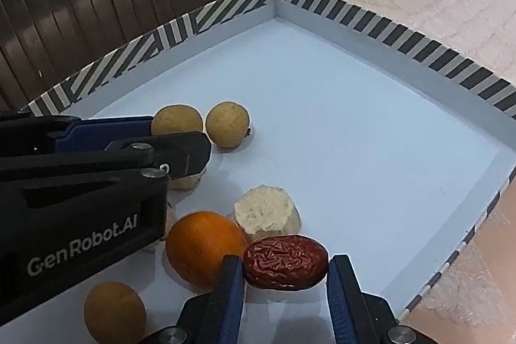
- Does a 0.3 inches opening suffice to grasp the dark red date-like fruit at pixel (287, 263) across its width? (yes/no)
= No.
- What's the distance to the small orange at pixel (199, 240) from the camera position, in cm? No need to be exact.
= 13
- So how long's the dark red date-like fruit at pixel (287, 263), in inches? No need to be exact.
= 1
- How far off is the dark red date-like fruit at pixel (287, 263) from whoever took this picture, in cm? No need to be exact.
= 12
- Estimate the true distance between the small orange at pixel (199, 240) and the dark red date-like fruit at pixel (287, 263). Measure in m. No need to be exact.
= 0.03
